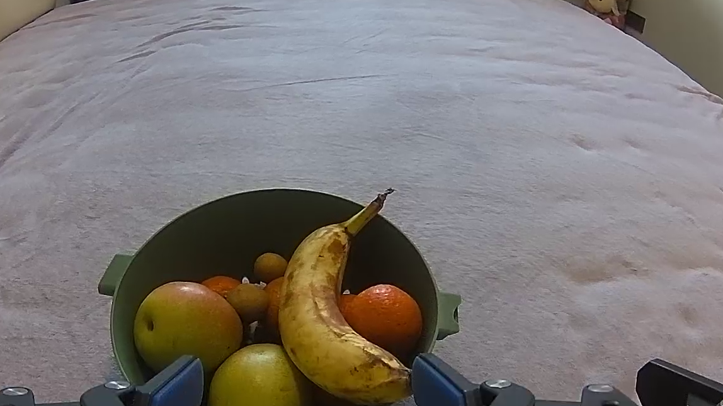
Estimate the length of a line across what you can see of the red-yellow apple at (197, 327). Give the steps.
True span ≈ 6.6 cm
Edge pixels: (133, 325), (242, 329)
Span in pixels = √((242 − 133)² + (329 − 325)²) = 109 px
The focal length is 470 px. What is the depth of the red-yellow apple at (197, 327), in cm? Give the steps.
Depth = focal length × true span / span in pixels = 470 × 6.6 / 109 = 28.5 cm
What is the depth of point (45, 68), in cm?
84.2
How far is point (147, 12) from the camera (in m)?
1.117
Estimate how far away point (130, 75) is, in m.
0.749
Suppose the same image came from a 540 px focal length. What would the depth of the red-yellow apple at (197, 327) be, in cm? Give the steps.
Depth = focal length × true span / span in pixels = 540 × 6.6 / 109 = 32.7 cm
